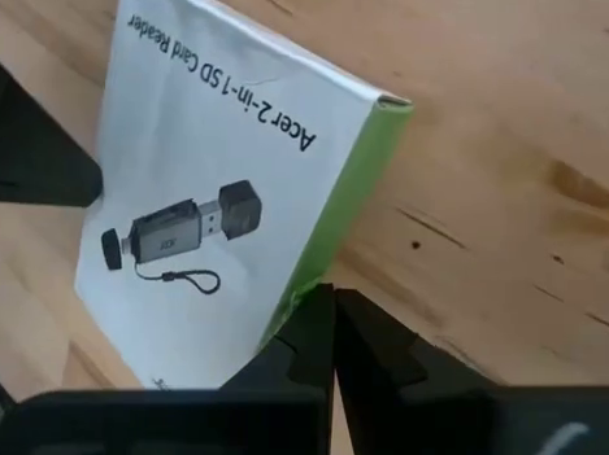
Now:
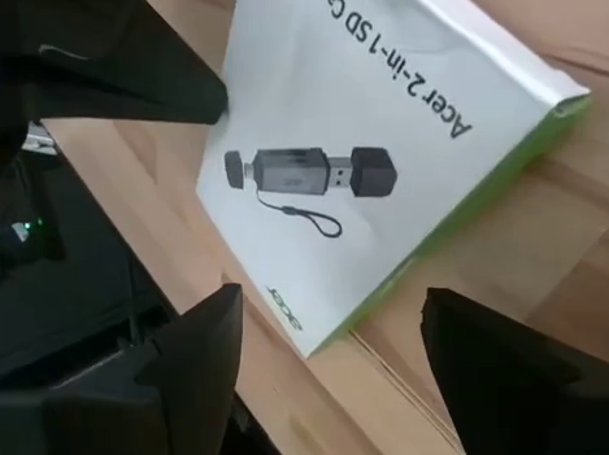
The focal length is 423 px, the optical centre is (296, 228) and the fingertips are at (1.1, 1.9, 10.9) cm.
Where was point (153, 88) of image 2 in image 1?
[28, 177]
